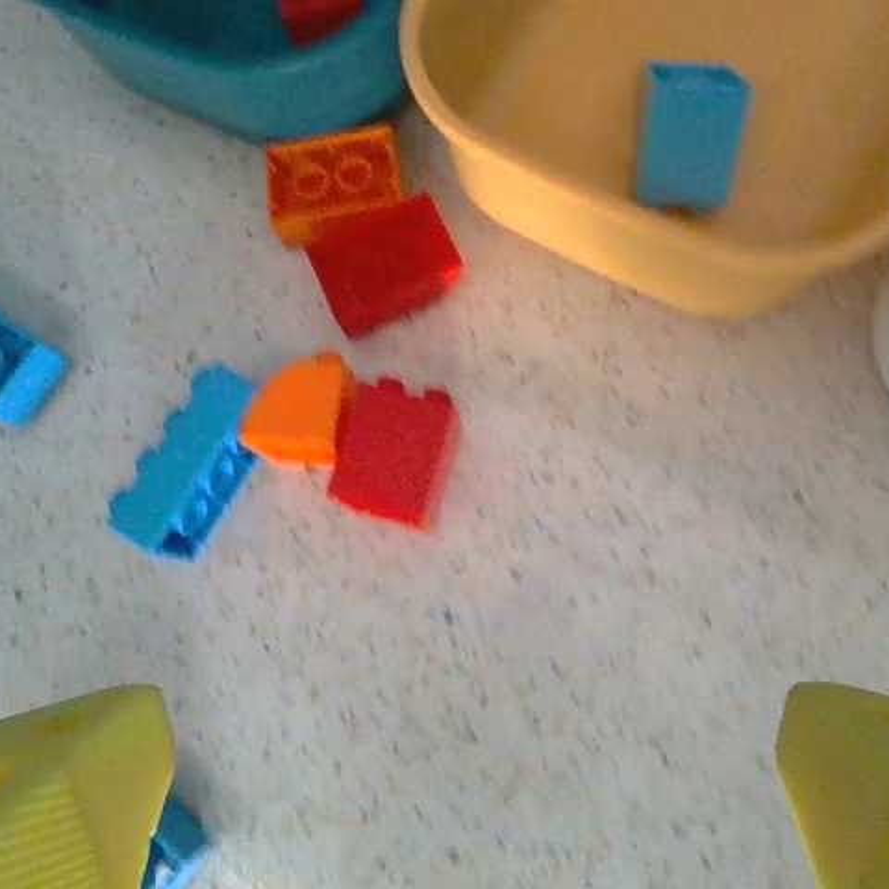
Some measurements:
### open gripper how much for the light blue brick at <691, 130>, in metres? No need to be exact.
The light blue brick at <691, 130>: about 0.03 metres.

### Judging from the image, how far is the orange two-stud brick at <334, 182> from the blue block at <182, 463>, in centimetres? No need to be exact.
roughly 11 centimetres

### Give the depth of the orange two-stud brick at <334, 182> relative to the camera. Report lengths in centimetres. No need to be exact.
Close to 26 centimetres.

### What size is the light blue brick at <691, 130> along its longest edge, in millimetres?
I make the light blue brick at <691, 130> about 49 millimetres.

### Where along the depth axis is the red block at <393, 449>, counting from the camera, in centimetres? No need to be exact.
Somewhere near 23 centimetres.

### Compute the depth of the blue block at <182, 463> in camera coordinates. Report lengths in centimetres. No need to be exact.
Looks like 23 centimetres.

